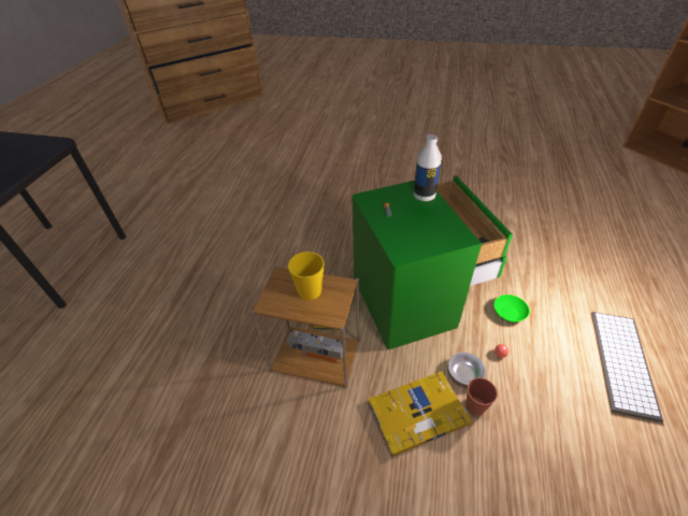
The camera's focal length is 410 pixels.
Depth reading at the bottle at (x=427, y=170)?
About 1.16 meters.
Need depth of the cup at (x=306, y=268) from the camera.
The depth is 1.10 meters.
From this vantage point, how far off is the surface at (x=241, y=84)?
I'd estimate 2.59 meters.
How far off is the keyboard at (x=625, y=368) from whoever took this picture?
I'd say 1.23 meters.
